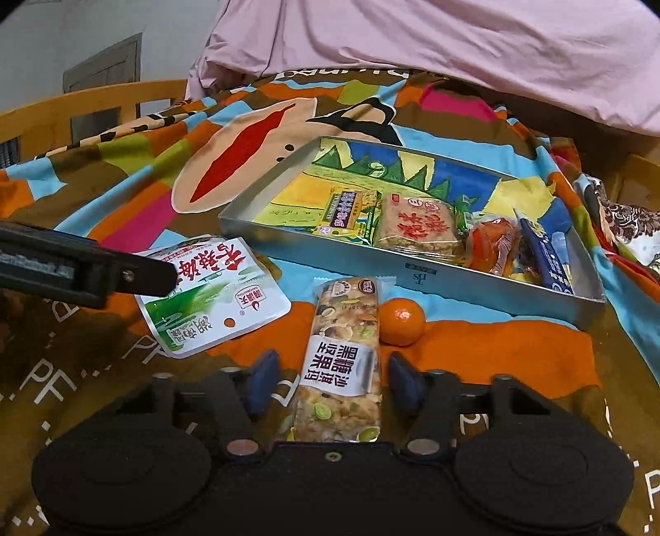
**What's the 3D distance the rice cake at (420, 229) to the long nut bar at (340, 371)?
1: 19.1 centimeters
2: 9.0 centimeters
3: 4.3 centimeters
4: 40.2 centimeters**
1

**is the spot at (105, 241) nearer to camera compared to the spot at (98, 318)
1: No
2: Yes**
1

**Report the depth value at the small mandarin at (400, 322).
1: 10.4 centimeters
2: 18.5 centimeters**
2

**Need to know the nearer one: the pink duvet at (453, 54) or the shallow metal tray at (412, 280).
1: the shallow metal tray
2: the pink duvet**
1

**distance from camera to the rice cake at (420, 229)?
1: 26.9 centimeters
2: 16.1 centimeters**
1

